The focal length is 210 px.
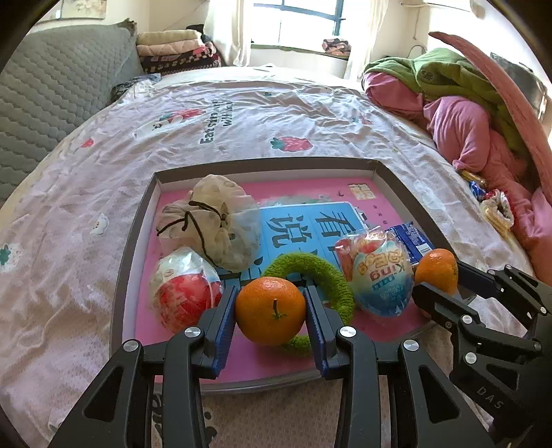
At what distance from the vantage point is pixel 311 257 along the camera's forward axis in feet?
0.524

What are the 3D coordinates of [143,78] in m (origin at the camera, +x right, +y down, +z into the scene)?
(-0.764, -0.935, 0.822)

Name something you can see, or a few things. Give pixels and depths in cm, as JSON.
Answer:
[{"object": "shallow grey-rimmed pink tray", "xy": [138, 221], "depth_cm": 17.4}]

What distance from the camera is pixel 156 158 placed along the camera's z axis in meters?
0.278

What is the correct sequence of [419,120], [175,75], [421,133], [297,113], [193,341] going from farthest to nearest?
[175,75] > [419,120] > [421,133] > [297,113] > [193,341]

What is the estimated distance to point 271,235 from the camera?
201 millimetres

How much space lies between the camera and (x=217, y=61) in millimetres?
1262

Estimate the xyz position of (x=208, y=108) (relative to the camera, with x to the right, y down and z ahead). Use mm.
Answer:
(-153, -307, 425)

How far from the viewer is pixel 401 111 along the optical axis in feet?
2.025

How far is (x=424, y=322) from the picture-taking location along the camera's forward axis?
0.144 m

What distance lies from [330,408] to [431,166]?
0.464 m

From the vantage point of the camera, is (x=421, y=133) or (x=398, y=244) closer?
(x=398, y=244)

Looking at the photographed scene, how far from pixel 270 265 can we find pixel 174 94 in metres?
0.691

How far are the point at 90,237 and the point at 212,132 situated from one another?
27.3 cm

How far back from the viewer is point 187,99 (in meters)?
0.476

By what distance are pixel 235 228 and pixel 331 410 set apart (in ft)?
0.520

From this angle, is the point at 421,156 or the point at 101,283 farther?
the point at 421,156

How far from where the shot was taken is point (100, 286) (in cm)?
14.8
